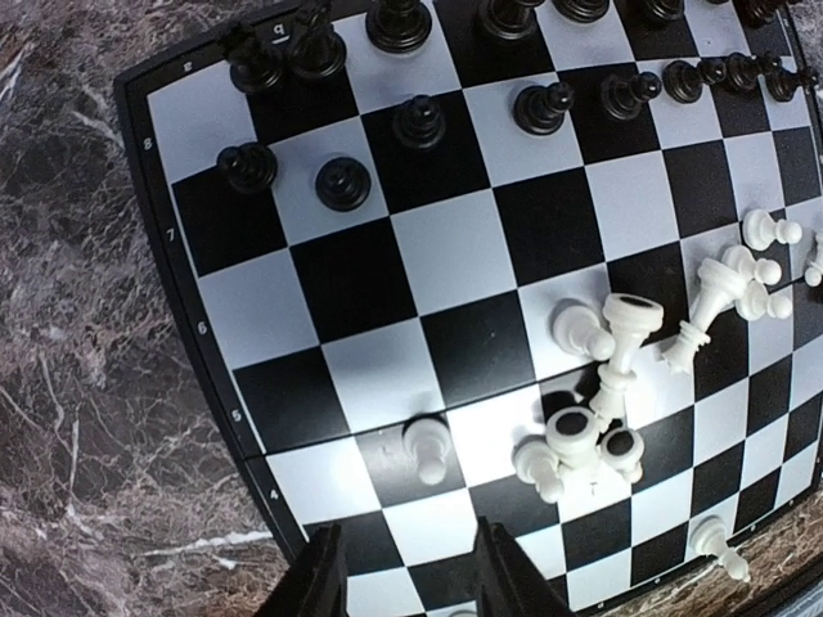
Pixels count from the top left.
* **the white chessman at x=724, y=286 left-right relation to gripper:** right
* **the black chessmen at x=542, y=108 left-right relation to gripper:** right
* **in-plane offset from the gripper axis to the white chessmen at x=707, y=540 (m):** right 0.14, down 0.07
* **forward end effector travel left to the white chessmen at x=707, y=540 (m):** 0.03
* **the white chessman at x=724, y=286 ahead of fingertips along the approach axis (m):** 0.05
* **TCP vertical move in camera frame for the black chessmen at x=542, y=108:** up
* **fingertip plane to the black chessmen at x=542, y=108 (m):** 0.06
